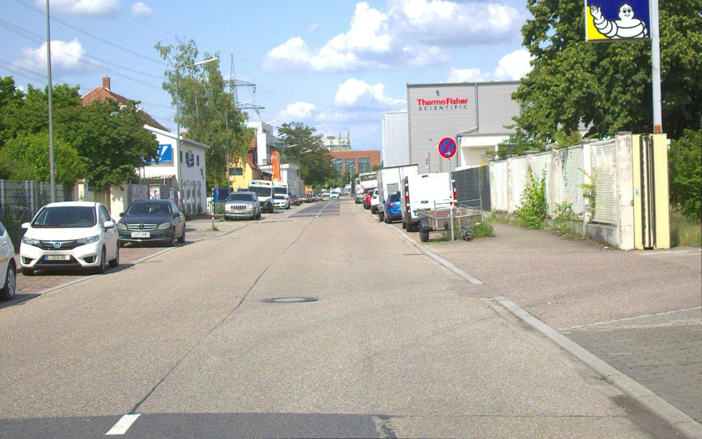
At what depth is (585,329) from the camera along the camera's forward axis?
13364 millimetres

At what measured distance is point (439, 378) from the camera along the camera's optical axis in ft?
33.7

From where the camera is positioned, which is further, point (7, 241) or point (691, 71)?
point (691, 71)

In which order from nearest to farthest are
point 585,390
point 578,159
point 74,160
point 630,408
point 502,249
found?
point 630,408 < point 585,390 < point 502,249 < point 578,159 < point 74,160

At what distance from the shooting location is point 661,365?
1066cm

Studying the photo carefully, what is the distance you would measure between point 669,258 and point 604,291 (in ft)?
21.9

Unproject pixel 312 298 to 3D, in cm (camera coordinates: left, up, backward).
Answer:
(52, -118, -1782)

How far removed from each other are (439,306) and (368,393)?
685cm

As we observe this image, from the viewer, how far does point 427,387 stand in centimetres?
985

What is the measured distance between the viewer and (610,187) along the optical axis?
30001mm

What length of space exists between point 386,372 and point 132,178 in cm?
4233

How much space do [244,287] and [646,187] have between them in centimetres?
1062

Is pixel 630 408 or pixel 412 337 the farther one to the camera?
pixel 412 337

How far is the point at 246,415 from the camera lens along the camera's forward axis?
28.4ft

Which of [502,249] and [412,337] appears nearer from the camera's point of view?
[412,337]

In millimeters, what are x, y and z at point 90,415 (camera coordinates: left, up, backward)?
(1801, -1387, -8755)

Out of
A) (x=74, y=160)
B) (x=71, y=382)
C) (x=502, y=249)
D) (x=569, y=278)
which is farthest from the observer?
(x=74, y=160)

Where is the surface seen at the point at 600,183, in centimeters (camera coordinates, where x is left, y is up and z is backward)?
(-611, 75, -3033)

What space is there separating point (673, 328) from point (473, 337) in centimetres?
209

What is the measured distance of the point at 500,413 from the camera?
28.5 feet

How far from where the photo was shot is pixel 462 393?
31.4 feet

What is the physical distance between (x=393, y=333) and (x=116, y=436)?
591cm

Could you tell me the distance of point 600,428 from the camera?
27.4 feet
